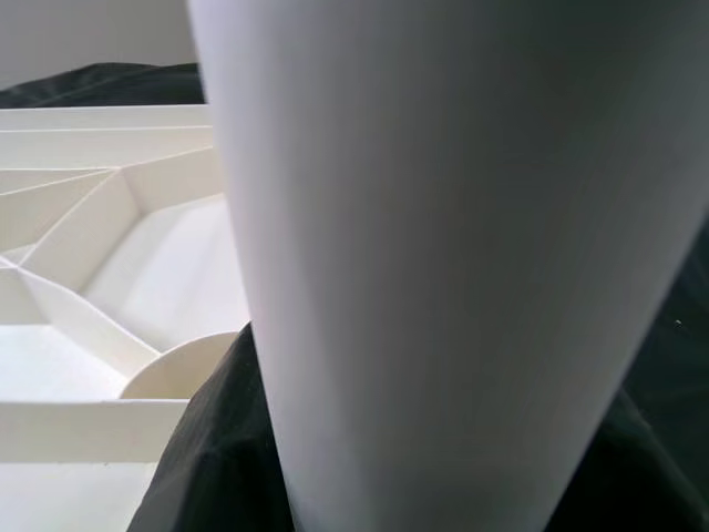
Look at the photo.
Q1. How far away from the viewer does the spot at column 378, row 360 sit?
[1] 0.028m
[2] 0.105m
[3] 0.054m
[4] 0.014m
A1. 3

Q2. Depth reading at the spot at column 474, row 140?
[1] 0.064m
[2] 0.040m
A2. 2

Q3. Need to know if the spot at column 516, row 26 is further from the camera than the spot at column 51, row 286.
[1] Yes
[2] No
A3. 2

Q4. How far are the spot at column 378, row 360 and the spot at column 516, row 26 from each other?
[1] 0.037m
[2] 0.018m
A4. 1

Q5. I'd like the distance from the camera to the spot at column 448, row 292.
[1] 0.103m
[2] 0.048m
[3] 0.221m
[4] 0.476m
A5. 2

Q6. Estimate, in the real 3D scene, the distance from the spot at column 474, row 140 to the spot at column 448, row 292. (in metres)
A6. 0.016m

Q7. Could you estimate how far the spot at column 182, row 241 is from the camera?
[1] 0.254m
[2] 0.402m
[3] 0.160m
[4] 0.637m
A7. 1

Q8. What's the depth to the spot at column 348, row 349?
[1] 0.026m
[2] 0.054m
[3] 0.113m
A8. 2

